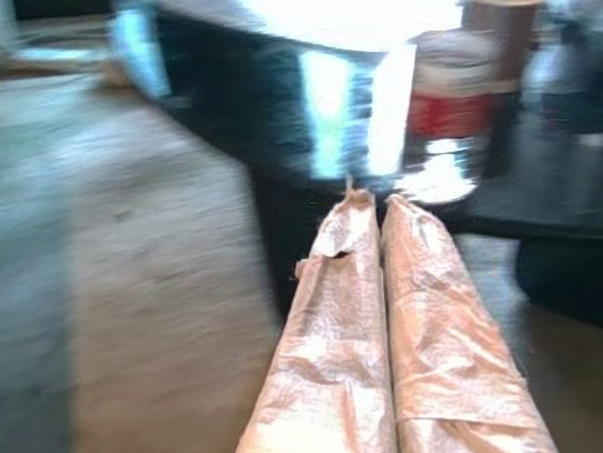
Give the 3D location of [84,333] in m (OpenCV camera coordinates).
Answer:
(-0.321, 0.159, 1.113)

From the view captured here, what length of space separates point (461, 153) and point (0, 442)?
712 millimetres

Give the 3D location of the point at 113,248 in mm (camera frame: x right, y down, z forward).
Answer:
(-313, 39, 1262)

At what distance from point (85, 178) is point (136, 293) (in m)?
0.348

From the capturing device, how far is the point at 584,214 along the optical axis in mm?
602

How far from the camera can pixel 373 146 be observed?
0.670 m

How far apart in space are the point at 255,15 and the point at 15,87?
1000 mm

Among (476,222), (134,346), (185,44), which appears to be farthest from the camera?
(134,346)

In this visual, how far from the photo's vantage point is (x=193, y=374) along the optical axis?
105.0 centimetres

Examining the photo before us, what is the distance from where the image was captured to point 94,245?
127.4 centimetres

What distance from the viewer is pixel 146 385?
103.5 cm

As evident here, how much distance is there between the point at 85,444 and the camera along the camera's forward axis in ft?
3.145

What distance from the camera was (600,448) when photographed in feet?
3.115

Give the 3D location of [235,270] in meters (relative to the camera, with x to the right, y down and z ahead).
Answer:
(-0.108, 0.072, 1.225)

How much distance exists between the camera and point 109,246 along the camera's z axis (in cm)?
126.7

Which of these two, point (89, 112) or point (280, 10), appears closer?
point (280, 10)

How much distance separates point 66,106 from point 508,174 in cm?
123.1

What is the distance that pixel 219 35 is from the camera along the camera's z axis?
86.3cm

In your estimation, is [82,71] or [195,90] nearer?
[195,90]

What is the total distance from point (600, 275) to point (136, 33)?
0.706m

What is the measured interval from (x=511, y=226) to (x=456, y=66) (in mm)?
135

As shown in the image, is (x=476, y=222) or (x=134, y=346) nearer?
(x=476, y=222)

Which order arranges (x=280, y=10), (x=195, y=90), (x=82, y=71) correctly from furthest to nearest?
(x=82, y=71) → (x=280, y=10) → (x=195, y=90)
